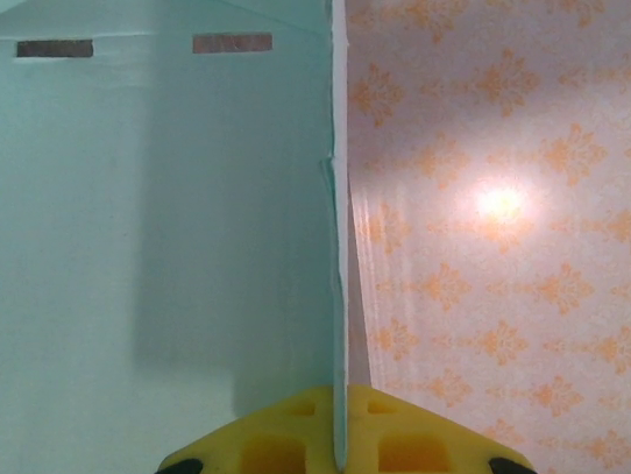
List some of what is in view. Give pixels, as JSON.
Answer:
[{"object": "sheet", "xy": [140, 252]}]

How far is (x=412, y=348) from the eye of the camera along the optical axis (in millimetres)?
549

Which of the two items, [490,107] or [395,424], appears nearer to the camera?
[395,424]

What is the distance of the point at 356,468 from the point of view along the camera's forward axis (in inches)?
2.42

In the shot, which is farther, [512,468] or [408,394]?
[408,394]

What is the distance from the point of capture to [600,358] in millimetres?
482

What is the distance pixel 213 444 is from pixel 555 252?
0.47m

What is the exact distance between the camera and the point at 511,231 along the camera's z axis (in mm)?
460

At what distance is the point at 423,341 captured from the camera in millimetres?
541

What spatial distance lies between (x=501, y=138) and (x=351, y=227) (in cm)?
18.1

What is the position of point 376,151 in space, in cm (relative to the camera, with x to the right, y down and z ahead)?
(6.4, -8.8, 47.1)

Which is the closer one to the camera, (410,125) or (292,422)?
(292,422)

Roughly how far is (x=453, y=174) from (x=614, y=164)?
147mm

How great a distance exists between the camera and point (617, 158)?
0.40 m

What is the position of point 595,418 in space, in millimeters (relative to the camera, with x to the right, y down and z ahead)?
(328, 213, 510)

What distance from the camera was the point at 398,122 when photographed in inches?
17.84

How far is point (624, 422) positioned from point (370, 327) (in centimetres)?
31.1

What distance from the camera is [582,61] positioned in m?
0.39
